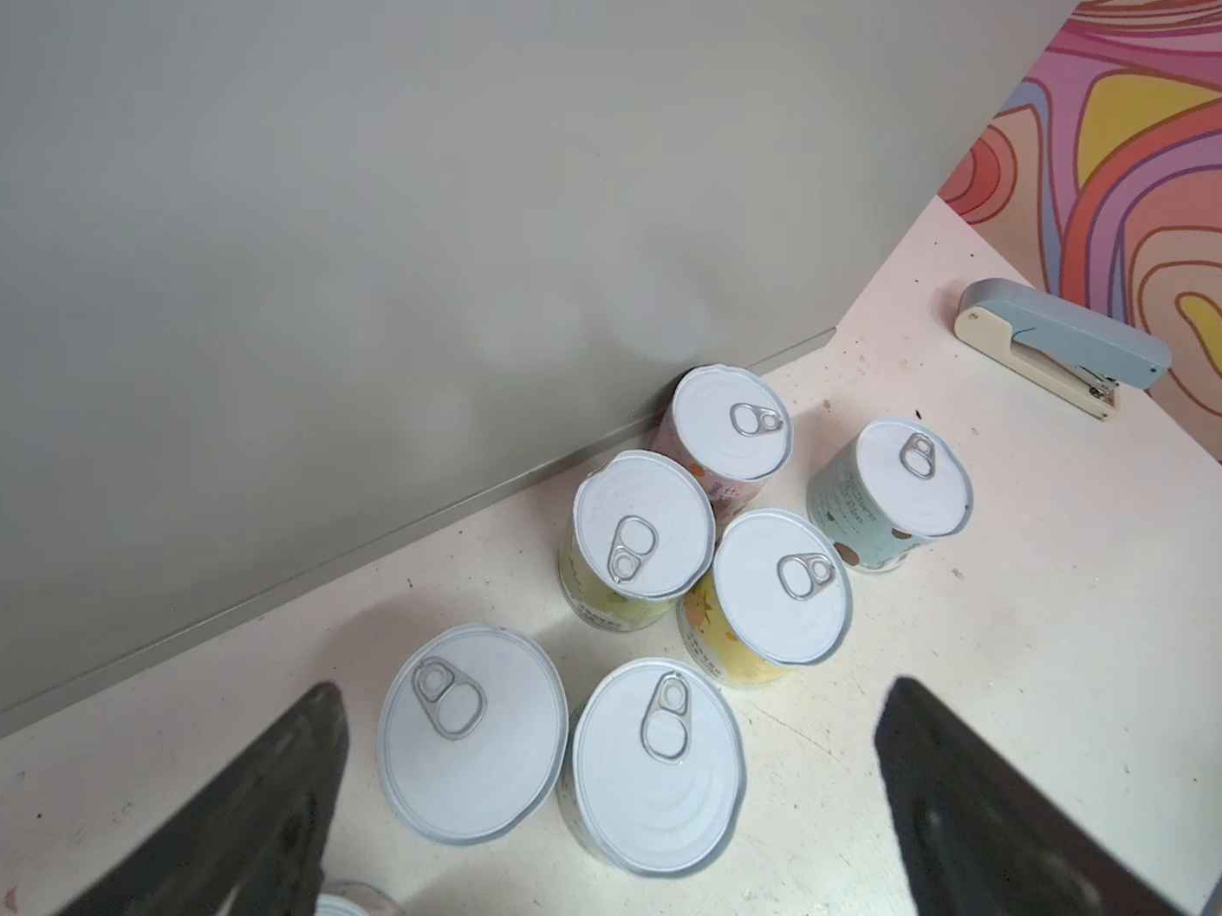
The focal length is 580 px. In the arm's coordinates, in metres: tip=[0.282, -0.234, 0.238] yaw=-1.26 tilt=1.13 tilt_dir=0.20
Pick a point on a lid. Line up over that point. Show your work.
Lid: at (471, 744)
Where the gripper would land: (513, 805)
Offset right in the image ≈ -0.018 m
Offset up in the image ≈ 0.018 m
Image right, in the arm's axes = (cos(yaw), sin(yaw)) = (cos(-1.26), sin(-1.26)) = (0.306, -0.952)
Image up, in the arm's axes = (-sin(yaw), cos(yaw)) = (0.952, 0.306)
Move = offset right × image right + offset up × image up = -0.018 × (0.306, -0.952) + 0.018 × (0.952, 0.306) = (0.012, 0.023) m
New position = tip + move = (0.282, -0.234) + (0.012, 0.023) = (0.294, -0.211) m
Distance to move = √(0.012² + 0.023²) = 0.026 m
Already lined up (within 0.02 m)? 0.026 ≥ 0.02, so no
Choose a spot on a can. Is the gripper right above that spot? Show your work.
Can: at (644, 528)
Where the gripper would land: (513, 805)
Offset right in the image ≈ 0.056 m
Offset up in the image ≈ 0.109 m
Image right, in the arm's axes = (cos(yaw), sin(yaw)) = (cos(-1.26), sin(-1.26)) = (0.306, -0.952)
Image up, in the arm's axes = (-sin(yaw), cos(yaw)) = (0.952, 0.306)
Move = offset right × image right + offset up × image up = 0.056 × (0.306, -0.952) + 0.109 × (0.952, 0.306) = (0.121, -0.020) m
New position = tip + move = (0.282, -0.234) + (0.121, -0.020) = (0.403, -0.254) m
Distance to move = √(0.121² + (-0.020)²) = 0.123 m
Lined up (within 0.02 m)? 0.123 ≥ 0.02, so no
